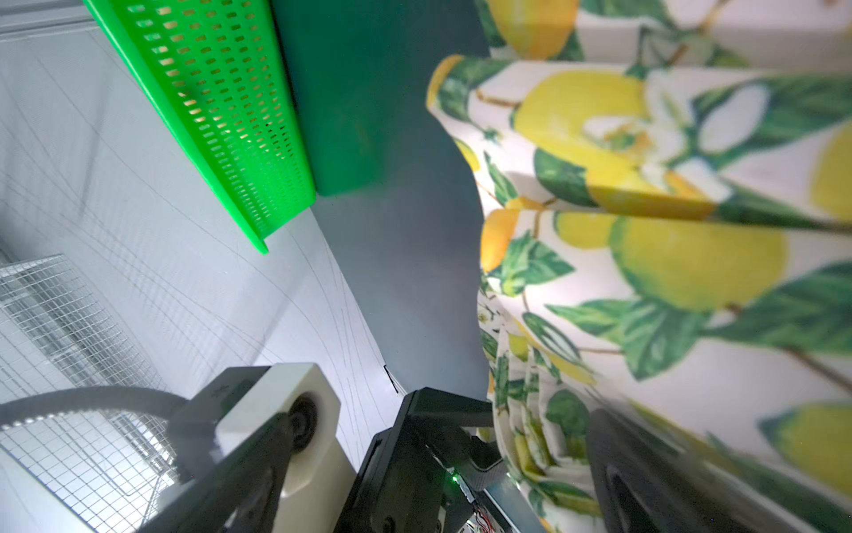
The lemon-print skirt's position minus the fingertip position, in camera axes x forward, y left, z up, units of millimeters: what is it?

(-44, -38, 66)

